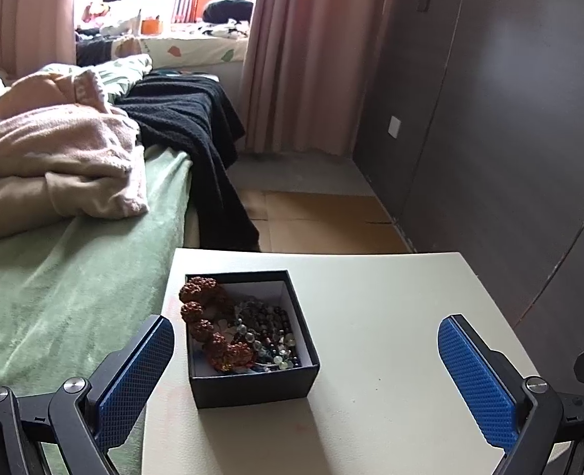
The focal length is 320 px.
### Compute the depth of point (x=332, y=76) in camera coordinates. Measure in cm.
Approximately 148 centimeters.

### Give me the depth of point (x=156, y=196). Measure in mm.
Approximately 507 millimeters.

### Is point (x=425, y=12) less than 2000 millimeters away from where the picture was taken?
Yes.

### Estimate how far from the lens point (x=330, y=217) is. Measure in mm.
Approximately 1344 millimeters.

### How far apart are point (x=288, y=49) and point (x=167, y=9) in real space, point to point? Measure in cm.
Approximately 122 centimeters.

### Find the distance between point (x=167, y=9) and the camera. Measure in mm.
Approximately 1731 millimeters.

